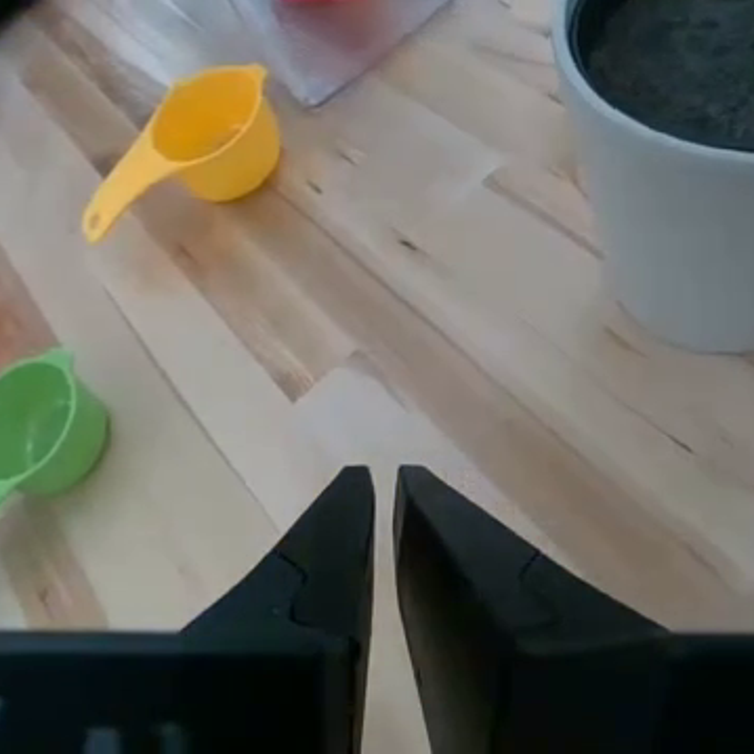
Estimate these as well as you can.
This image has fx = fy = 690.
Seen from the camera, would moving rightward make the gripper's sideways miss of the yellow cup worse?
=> Yes.
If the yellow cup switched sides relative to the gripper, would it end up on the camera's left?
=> No.
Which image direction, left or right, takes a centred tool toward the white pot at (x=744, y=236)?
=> Right.
